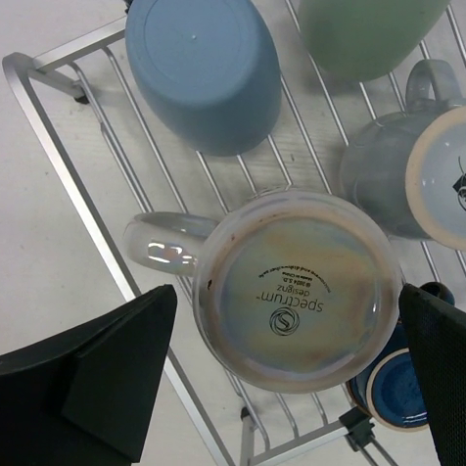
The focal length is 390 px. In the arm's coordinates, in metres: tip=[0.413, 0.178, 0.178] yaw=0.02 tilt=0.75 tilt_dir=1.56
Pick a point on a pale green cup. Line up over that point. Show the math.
Pale green cup: pixel (357, 39)
Where the gripper would land: (284, 284)
Error right in the picture: about 0.038 m
Error up in the picture: about 0.113 m
Picture right, in the arm's axes = (cos(yaw), sin(yaw)) = (cos(0.02), sin(0.02)) = (1.000, 0.020)
Picture up, in the arm's axes = (-sin(yaw), cos(yaw)) = (-0.020, 1.000)
Move = error right * picture right + error up * picture up = 0.038 * (1.000, 0.020) + 0.113 * (-0.020, 1.000) = (0.036, 0.114) m
Goal = tip + move = (0.413, 0.178) + (0.036, 0.114) = (0.449, 0.292) m
Distance to move = sqrt(0.036^2 + 0.114^2) = 0.120 m
Lined up before the move (within 0.02 m)? 0.120 >= 0.02, so no
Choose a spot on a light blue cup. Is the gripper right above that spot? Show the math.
Light blue cup: pixel (204, 59)
Where the gripper would land: (284, 284)
Error right in the picture: about -0.031 m
Error up in the picture: about 0.088 m
Picture right, in the arm's axes = (cos(yaw), sin(yaw)) = (cos(0.02), sin(0.02)) = (1.000, 0.020)
Picture up, in the arm's axes = (-sin(yaw), cos(yaw)) = (-0.020, 1.000)
Move = error right * picture right + error up * picture up = -0.031 * (1.000, 0.020) + 0.088 * (-0.020, 1.000) = (-0.033, 0.087) m
Goal = tip + move = (0.413, 0.178) + (-0.033, 0.087) = (0.380, 0.265) m
Distance to move = sqrt((-0.033)^2 + 0.087^2) = 0.093 m
Lined up (within 0.02 m)? 0.093 >= 0.02, so no
